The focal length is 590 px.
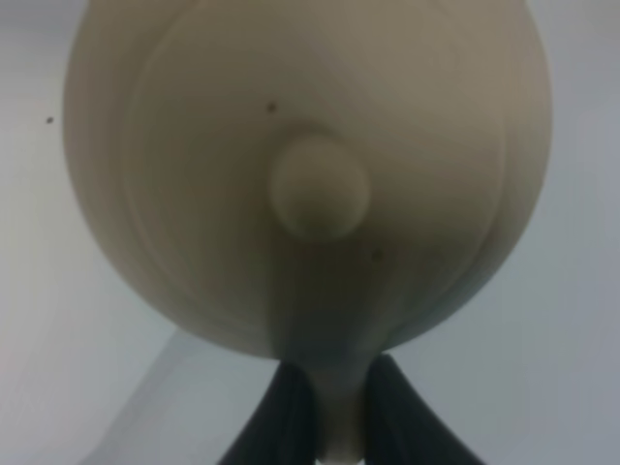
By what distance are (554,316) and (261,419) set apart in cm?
24.9

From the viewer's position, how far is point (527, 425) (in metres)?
0.326

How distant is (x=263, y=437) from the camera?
8.8 cm

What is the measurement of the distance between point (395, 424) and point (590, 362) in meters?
0.260

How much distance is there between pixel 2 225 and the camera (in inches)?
10.85

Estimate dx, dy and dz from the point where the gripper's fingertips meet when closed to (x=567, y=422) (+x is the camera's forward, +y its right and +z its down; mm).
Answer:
(202, 135, 72)

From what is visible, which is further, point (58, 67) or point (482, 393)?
point (482, 393)

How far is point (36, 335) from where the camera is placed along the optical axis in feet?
1.032

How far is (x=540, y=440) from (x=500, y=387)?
0.123ft

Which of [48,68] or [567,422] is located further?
[567,422]

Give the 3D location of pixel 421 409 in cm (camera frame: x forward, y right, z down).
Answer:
(9.1, 1.7, 2.7)

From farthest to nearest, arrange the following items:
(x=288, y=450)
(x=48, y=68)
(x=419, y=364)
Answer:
(x=419, y=364) → (x=48, y=68) → (x=288, y=450)

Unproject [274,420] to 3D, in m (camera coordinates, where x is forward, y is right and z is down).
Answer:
(0.092, -0.006, 0.029)

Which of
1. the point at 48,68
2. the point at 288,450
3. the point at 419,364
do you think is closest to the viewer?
the point at 288,450

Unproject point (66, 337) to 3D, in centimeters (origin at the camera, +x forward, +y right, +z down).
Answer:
(31.6, -13.1, 5.5)

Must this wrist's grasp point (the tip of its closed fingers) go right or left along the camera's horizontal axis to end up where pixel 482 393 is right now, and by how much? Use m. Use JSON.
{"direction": "right", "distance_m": 0.090}

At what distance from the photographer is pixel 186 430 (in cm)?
34.6

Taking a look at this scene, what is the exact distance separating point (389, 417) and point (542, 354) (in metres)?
0.249

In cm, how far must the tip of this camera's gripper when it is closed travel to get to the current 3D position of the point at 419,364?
21.2

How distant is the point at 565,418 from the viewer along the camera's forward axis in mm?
321

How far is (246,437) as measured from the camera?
0.086 m

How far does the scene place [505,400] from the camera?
12.75 inches

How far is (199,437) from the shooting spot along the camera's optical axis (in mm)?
347

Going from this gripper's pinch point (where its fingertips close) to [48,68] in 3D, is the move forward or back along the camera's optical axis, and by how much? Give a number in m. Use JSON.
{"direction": "forward", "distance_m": 0.111}

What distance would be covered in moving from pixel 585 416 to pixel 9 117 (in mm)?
313

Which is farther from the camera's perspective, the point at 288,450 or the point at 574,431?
the point at 574,431
